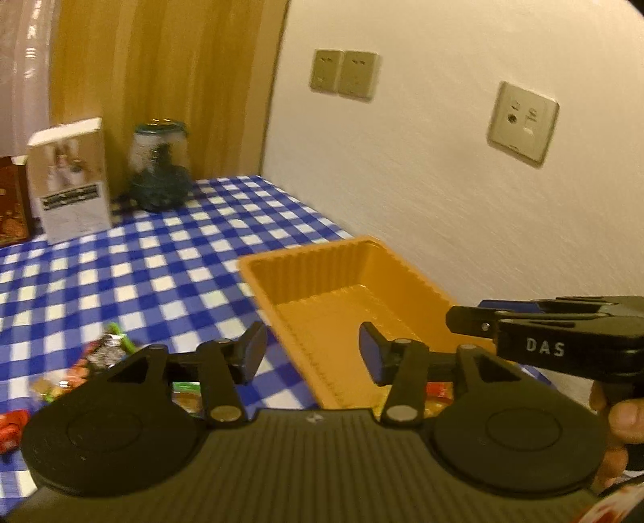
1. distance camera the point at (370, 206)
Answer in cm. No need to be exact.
Roughly 52 cm from the viewpoint.
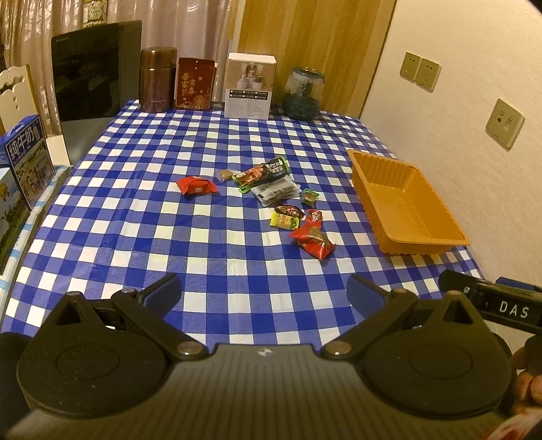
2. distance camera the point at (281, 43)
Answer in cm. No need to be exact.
Roughly 67 cm from the viewpoint.
